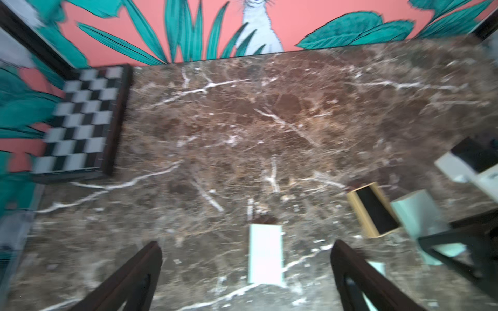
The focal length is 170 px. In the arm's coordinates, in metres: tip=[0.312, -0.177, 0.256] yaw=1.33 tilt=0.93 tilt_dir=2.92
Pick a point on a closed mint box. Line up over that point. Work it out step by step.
Closed mint box: at (265, 253)
Spot straight below the gripper: (248, 245)
Error right in the image ≈ 0.026 m
Error up in the image ≈ -0.010 m
Image right, in the arm's axes = (cos(yaw), sin(yaw)) = (cos(1.33), sin(1.33)) = (0.238, 0.971)
Image up, in the arm's axes = (-sin(yaw), cos(yaw)) = (-0.971, 0.238)
Move = error right · image right + error up · image up = 0.026 · (0.238, 0.971) + (-0.010) · (-0.971, 0.238) = (0.016, 0.023) m
Goal = tip + move = (0.312, -0.177) + (0.016, 0.023) = (0.328, -0.154) m
Distance to move = √(0.016² + 0.023²) = 0.028 m
Lined up to begin with (within 0.02 m)? 0.028 ≥ 0.02, so no
